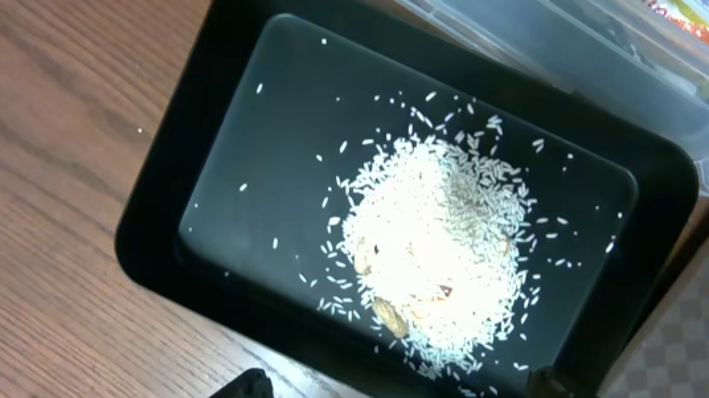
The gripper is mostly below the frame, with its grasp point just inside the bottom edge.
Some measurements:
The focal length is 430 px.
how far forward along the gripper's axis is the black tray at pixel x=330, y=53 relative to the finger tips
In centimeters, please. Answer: ~21.1 cm.
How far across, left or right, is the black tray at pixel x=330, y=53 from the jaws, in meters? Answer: Left: 0.040 m.
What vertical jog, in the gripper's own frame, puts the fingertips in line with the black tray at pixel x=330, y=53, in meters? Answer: Up: 0.059 m.
